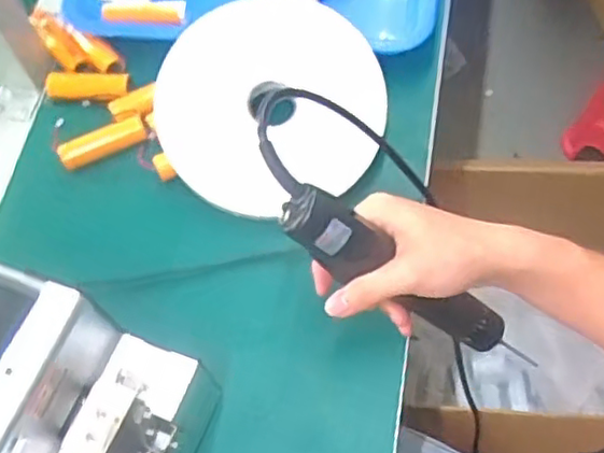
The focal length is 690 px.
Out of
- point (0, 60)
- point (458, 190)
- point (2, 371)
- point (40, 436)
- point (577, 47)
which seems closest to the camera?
point (2, 371)

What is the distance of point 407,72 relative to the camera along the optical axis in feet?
1.939

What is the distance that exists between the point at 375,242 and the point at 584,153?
3.460ft

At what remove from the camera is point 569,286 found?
1.486 feet

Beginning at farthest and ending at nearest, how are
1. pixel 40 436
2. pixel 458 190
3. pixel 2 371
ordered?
1. pixel 458 190
2. pixel 40 436
3. pixel 2 371

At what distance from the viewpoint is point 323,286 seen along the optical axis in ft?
1.593

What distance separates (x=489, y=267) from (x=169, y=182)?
264 millimetres

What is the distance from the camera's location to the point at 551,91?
1598 millimetres

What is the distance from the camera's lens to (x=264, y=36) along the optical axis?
569 millimetres

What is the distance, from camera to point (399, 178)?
1.727 ft

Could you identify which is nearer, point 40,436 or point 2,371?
point 2,371

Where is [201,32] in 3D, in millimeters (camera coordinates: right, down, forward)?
(-81, -156, 579)

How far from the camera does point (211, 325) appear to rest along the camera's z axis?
521mm

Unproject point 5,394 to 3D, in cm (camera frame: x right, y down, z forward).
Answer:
(-15.3, 8.7, 36.2)

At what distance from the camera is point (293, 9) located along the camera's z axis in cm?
56.6

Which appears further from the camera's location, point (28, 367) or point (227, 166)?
point (227, 166)

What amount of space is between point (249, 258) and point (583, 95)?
4.298ft

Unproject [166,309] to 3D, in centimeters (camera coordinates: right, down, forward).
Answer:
(-10.2, 6.3, 52.6)

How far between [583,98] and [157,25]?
1.253 m

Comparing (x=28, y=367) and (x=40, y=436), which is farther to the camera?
(x=40, y=436)

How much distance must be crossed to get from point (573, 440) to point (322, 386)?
46.8 cm

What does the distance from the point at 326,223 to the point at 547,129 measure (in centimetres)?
136.7

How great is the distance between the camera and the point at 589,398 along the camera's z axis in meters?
1.038
